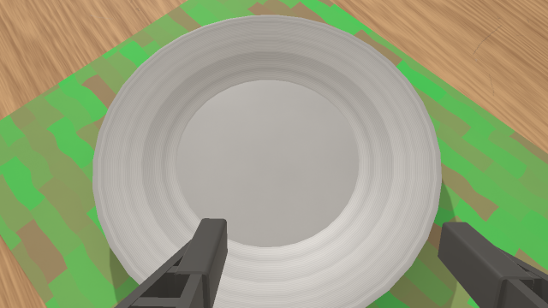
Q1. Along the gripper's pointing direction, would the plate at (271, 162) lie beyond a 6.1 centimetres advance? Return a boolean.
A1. True

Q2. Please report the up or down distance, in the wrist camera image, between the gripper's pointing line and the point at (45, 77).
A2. In the tool frame, the up-or-down offset from the tool line to the point at (45, 77) is 4.9 centimetres up.

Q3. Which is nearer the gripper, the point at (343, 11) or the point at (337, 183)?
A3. Comparing the point at (337, 183) with the point at (343, 11), the fingertips are nearer to the point at (337, 183).

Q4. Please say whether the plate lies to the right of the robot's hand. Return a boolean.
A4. False

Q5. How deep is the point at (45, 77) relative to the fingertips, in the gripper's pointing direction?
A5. Depth-wise, along the approach, the point at (45, 77) lies in front of the fingers by 16.0 centimetres.

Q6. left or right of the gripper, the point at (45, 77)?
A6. Relative to the end effector, the point at (45, 77) falls on the left.

